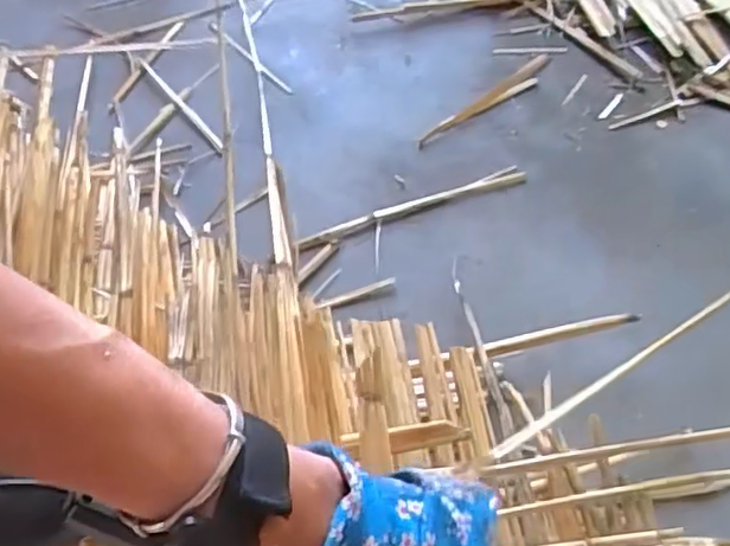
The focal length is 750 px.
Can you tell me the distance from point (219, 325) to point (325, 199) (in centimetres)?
14.6

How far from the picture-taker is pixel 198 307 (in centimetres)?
54.7

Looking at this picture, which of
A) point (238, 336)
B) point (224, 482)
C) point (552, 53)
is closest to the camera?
point (224, 482)

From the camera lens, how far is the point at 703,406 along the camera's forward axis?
51.0 centimetres

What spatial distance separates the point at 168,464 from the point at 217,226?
1.150 ft

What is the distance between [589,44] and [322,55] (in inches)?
10.22

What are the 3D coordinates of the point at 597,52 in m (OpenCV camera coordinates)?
(0.225, -0.213, 0.721)

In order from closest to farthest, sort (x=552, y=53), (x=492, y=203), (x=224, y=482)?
(x=224, y=482) < (x=492, y=203) < (x=552, y=53)

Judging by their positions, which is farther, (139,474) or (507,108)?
(507,108)

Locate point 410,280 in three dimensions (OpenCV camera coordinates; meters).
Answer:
(0.035, 0.005, 0.580)

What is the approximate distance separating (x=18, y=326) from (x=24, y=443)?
0.147 feet

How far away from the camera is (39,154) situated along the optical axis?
0.608 metres

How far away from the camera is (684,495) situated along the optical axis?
47.5 centimetres

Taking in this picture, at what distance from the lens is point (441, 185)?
0.630 meters

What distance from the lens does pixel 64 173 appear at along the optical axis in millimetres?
597

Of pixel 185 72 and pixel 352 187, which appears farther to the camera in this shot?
pixel 185 72

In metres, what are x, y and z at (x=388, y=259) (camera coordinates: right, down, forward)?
(0.018, -0.010, 0.594)

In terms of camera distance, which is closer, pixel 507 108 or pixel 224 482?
pixel 224 482

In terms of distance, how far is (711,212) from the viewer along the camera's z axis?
1.968ft

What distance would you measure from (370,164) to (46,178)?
0.265 m

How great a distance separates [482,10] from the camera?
2.500ft

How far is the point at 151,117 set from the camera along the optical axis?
0.706 meters

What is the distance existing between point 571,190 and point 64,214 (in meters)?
0.414
